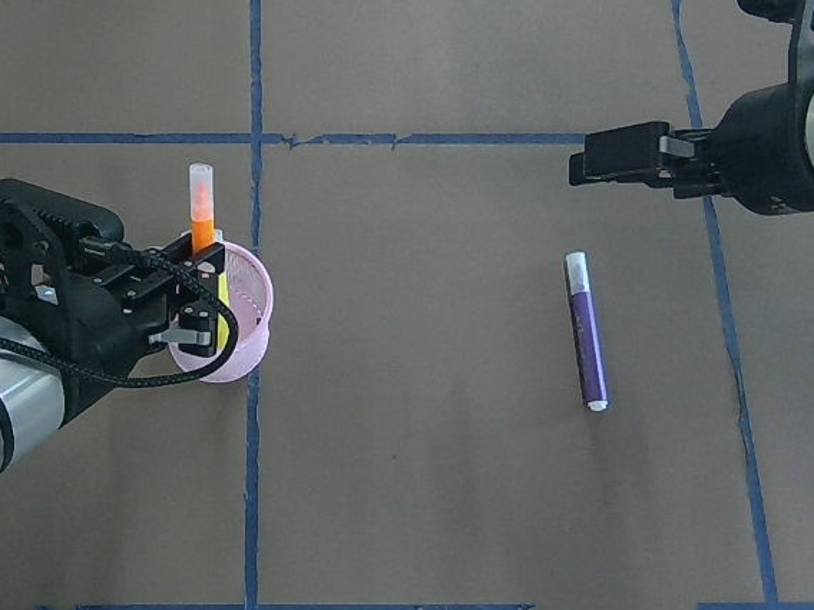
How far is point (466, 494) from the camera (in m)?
0.79
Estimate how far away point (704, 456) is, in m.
0.80
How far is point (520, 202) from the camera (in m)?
0.88
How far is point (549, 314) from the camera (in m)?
0.84
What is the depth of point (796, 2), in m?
0.55
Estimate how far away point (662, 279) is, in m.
0.86
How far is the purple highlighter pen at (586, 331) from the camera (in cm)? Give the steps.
True size ≈ 13.8 cm
Endpoints: (572, 250), (601, 412)
Size in the image = √((601 - 572)² + (412 - 250)²) = 165 px
Focal length ≈ 1000 px
Distance from the camera = focal length × true size / size in the image = 1000 × 13.8 / 165 = 83.6 cm
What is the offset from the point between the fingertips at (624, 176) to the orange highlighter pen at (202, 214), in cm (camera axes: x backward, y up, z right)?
3.5, -2.8, -29.3
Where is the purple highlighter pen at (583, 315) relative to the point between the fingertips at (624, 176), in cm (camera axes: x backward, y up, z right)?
-13.1, -10.5, 1.2
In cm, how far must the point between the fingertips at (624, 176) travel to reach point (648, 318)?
19.3
